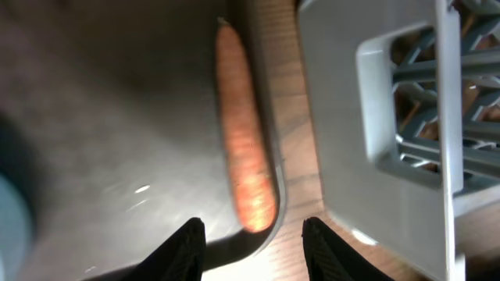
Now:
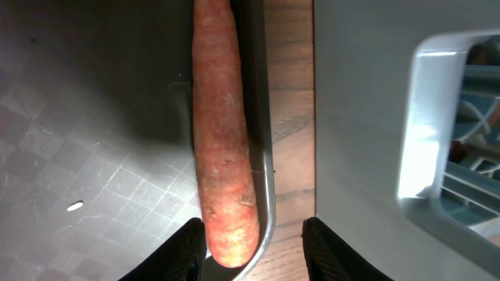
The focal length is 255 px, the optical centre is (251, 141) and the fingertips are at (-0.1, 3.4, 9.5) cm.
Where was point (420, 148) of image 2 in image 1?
[375, 116]
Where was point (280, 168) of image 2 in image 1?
[289, 156]
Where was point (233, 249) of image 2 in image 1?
[255, 213]
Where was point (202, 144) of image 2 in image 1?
[228, 134]
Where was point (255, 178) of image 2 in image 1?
[268, 157]
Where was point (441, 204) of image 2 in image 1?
[398, 154]
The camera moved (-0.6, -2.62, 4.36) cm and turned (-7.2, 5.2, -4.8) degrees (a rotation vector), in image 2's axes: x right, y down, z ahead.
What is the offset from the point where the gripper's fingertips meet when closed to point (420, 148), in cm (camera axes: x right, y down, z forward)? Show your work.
In image 1: (375, 116)
Lens distortion: small
With the camera's turn undone = (375, 116) rotated by (7.2, -5.2, 4.8) degrees = (352, 94)
Disparity in x = 352 - 420 = -68 px
Pixels from centre = 352 - 251 = 101 px
Depth = (focal length · move right - pixels from centre · move ahead) / disparity = (255 · (-0.6) - 101 · 4.36) / (-68) = (-153 - 440.36) / (-68) = -593.36 / (-68) = 8.7 cm
Right of the camera = (x - centre x) · depth / focal length = (420 - 251) · 8.7 / 255 = 5.8 cm
Down from the camera = (y - centre y) · depth / focal length = (148 - 141) · 8.7 / 255 = 0.2 cm
Offset = (right, down, depth) - fingertips = (5.8, 0.2, 8.7) - (-0.1, 3.4, 9.5) = (5.9, -3.2, -0.8) cm
Between the fingers? no
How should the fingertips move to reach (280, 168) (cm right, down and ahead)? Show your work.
In image 1: (289, 156)
Lens distortion: small
With the camera's turn undone = (289, 156) rotated by (7.2, -5.2, 4.8) degrees = (266, 126)
Disparity in y = 126 - 168 = -42 px
Pixels from centre = 126 - 141 = -15 px
Depth = (focal length · move down - pixels from centre · move ahead) / disparity = (255 · (-2.62) - (-15) · 4.36) / (-42) = (-668.1 - (-65.4)) / (-42) = -602.7 / (-42) = 14.4 cm
Right of the camera = (x - centre x) · depth / focal length = (280 - 251) · 14.4 / 255 = 1.6 cm
Down from the camera = (y - centre y) · depth / focal length = (168 - 141) · 14.4 / 255 = 1.5 cm
Offset = (right, down, depth) - fingertips = (1.6, 1.5, 14.4) - (-0.1, 3.4, 9.5) = (1.7, -1.9, 4.9) cm
Between the fingers? no
